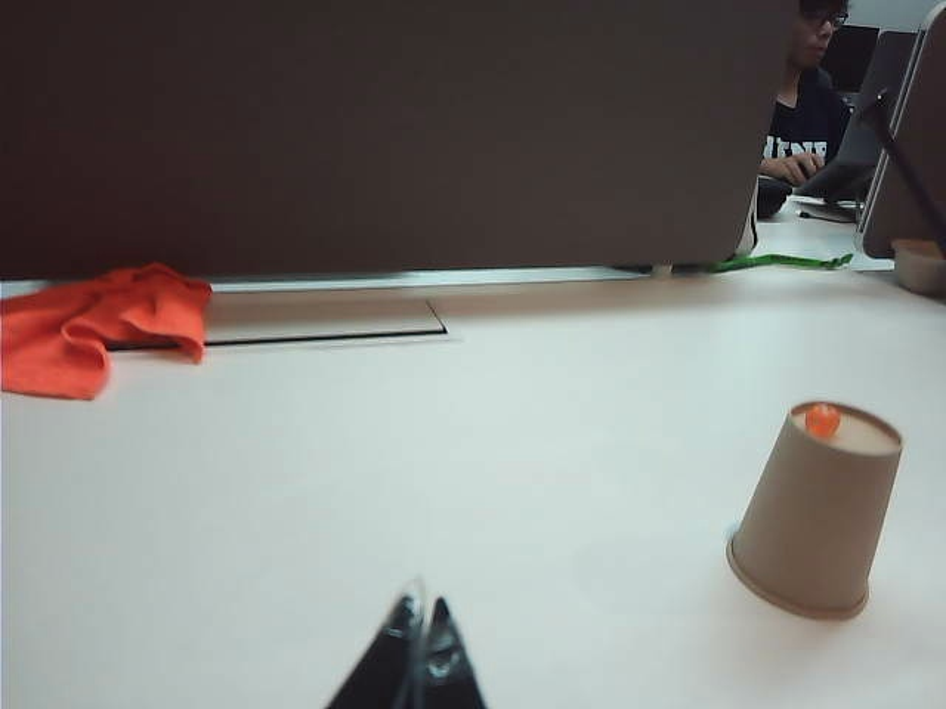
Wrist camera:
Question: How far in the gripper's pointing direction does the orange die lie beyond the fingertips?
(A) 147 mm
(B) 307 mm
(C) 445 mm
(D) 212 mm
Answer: D

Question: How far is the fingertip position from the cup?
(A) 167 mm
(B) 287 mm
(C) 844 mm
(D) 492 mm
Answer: B

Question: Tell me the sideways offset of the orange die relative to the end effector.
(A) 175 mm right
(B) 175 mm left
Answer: A

